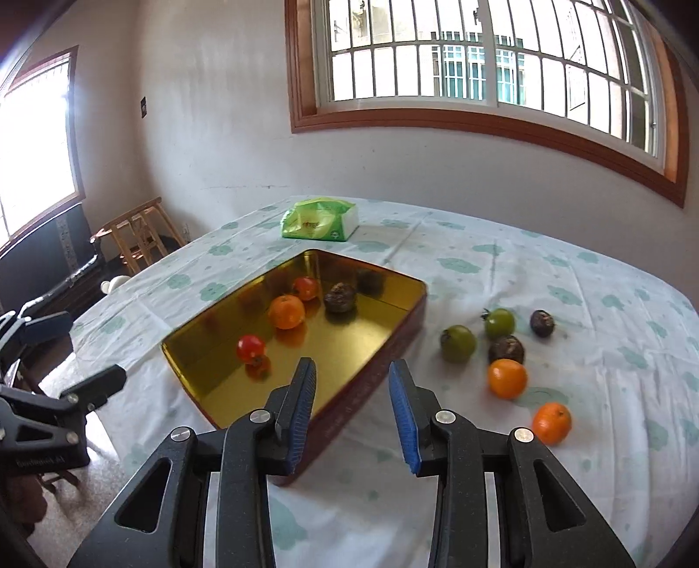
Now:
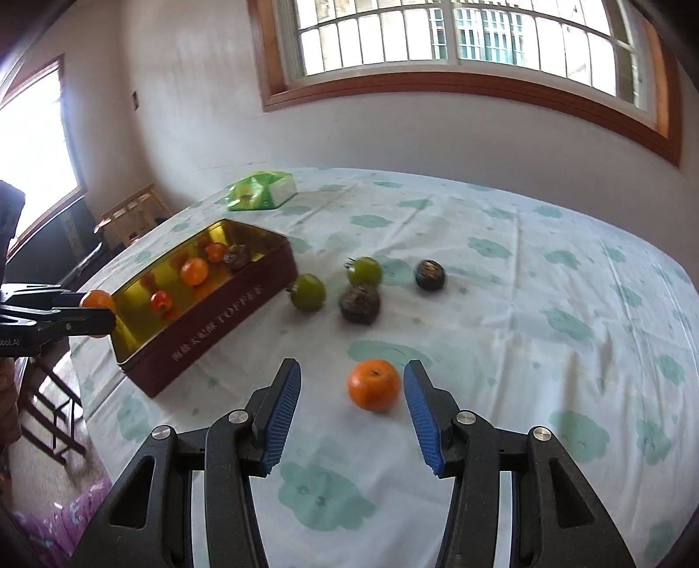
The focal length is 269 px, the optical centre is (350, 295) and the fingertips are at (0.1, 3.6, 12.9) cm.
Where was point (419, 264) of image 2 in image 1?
[532, 313]
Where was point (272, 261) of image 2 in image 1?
[419, 309]
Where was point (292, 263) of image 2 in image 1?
[424, 310]
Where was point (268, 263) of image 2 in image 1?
[417, 311]
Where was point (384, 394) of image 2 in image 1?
[567, 430]
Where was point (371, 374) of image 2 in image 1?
[558, 415]
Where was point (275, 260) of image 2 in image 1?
[420, 308]
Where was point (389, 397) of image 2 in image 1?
[568, 430]
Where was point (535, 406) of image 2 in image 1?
[630, 418]
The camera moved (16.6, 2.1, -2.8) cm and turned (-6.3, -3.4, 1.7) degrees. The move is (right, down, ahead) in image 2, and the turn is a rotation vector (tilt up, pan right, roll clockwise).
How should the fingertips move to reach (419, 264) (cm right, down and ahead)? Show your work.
In image 1: (532, 313)
Lens distortion: too large to triangulate
Estimated depth ≈ 28.7 cm
Right of the camera ≈ 7.5 cm
Down from the camera ≈ -3.4 cm
Offset = (right, down, depth) − fingertips = (7.5, -3.4, 28.7) − (0.1, 3.6, 12.9) = (7.4, -7.0, 15.8) cm
Would the fingertips close on that exact spot? no
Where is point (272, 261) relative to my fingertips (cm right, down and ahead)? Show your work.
In image 1: (419, 309)
Lens distortion: small
Corrected for the turn = (419, 309) rotated by (6.3, 3.4, -1.7) degrees = (436, 277)
Shift in x = 436 − 272 = 164 px
Pixels from centre = 436 − 350 = 86 px
Depth = (focal length × move right − pixels from centre × move ahead) ÷ shift = (269 × 16.6 − 86 × (-2.8)) ÷ 164 = (4465.4 − (-240.8)) ÷ 164 = 4706.2 ÷ 164 = 28.7 cm
Right of the camera ≈ -8.6 cm
Down from the camera ≈ -3.8 cm
Offset = (right, down, depth) − fingertips = (-8.6, -3.8, 28.7) − (0.1, 3.6, 12.9) = (-8.7, -7.4, 15.8) cm
Would the fingertips close on that exact spot? no
